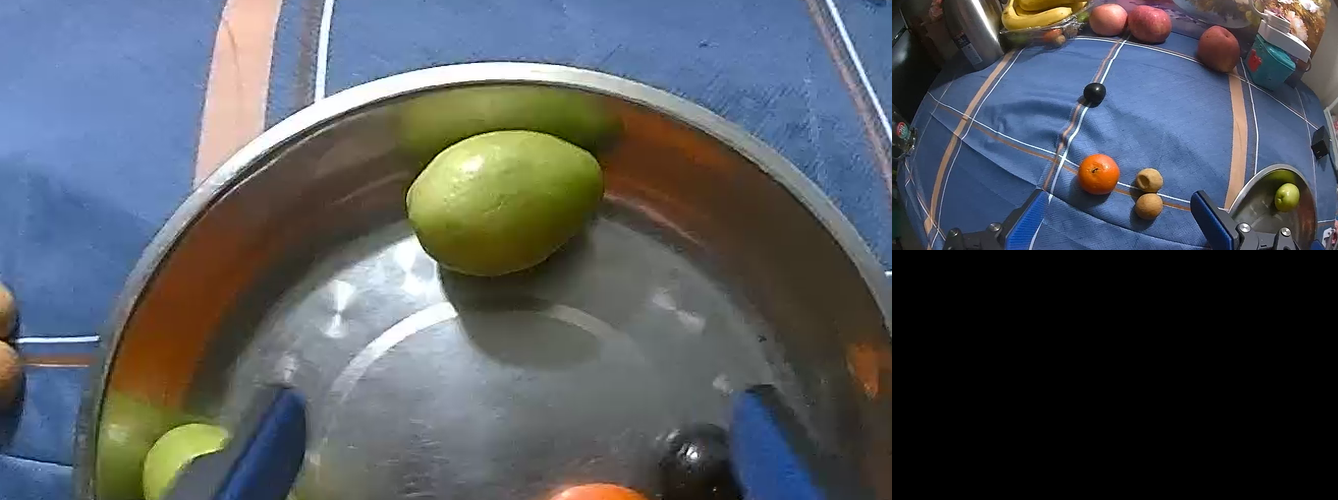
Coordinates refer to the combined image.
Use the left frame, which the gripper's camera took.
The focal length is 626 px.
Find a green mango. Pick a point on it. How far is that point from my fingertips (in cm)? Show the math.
Where the fingertips would meet: pixel (519, 397), depth ~ 12.9 cm
Green mango: pixel (505, 199), depth ~ 16.1 cm
Forward = object depth - fingertip depth = 16.1 - 12.9 = 3.2 cm
Right of the fingertips ~ -0.3 cm
Down from the fingertips ~ -4.3 cm
Total distance = sqrt(forward**2 + right**2 + down**2) = sqrt(3.2**2 + (-0.3)**2 + (-4.3)**2) = 5.4 cm
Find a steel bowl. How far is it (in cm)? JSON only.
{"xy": [875, 271], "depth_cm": 15.0}
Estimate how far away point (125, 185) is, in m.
0.20
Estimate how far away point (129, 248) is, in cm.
18.9
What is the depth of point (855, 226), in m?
0.18
